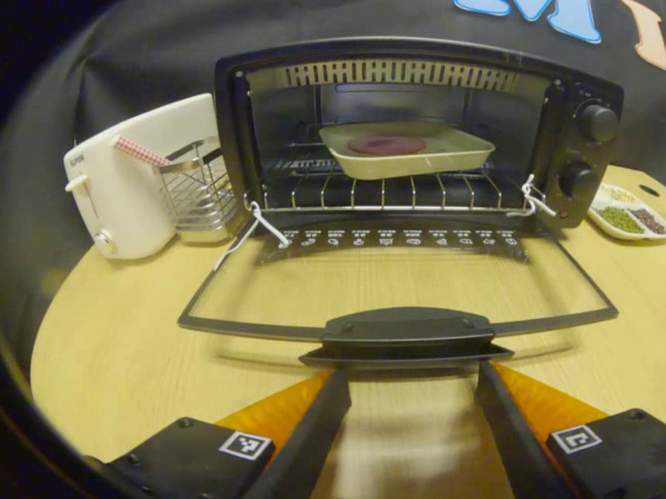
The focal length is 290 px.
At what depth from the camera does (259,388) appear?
0.167 m

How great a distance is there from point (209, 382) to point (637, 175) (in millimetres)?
904

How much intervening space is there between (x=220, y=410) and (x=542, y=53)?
1.247ft

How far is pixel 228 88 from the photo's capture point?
0.625ft

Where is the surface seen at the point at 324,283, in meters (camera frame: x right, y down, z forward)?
(-0.008, 0.033, 0.242)

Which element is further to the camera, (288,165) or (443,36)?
(288,165)

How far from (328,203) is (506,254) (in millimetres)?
183

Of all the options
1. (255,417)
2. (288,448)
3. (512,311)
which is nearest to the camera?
(288,448)

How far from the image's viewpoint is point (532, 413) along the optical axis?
7.3cm

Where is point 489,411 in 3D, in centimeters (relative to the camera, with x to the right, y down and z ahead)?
(6.9, 9.1, 10.1)

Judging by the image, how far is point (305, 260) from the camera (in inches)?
10.65

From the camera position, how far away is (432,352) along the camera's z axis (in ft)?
0.449

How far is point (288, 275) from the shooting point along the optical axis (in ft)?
0.842

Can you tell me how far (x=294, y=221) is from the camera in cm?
29.2

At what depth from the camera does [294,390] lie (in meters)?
0.125

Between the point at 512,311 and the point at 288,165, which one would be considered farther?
the point at 288,165

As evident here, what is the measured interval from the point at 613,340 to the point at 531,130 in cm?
22.3
